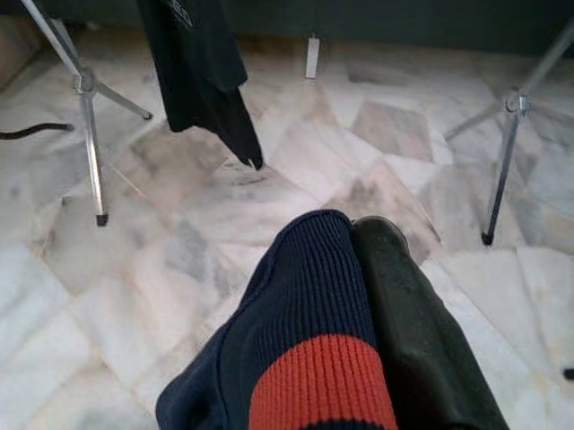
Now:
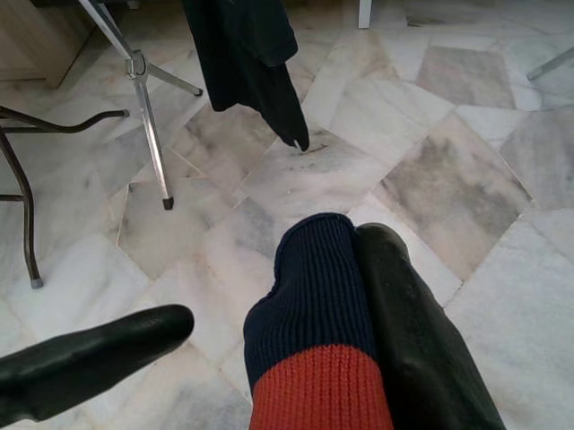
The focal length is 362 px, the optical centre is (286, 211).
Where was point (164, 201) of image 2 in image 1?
[98, 217]
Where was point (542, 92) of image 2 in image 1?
[454, 150]
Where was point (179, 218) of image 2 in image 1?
[111, 235]
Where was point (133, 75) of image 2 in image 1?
[79, 91]
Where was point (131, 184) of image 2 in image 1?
[64, 198]
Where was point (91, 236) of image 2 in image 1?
[12, 247]
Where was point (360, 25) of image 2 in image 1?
[307, 75]
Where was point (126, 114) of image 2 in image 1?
[69, 128]
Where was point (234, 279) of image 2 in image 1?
[160, 300]
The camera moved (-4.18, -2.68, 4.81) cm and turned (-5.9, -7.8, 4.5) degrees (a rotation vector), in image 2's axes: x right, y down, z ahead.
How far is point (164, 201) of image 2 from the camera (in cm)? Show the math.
Same point in image 1: (98, 217)
Lens distortion: small
Corrected for the turn = (98, 217) rotated by (5.9, 7.8, -4.5) degrees = (156, 192)
Parallax in y = 192 - 201 = -9 px, too small to triangulate
Depth by eye ≈ 101.6 cm
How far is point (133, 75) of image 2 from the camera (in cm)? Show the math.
Same point in image 1: (79, 91)
Lens distortion: small
Corrected for the turn = (79, 91) rotated by (5.9, 7.8, -4.5) degrees = (124, 72)
Parallax in x = 124 - 133 = -9 px, too small to triangulate
Depth by eye ≈ 89.8 cm
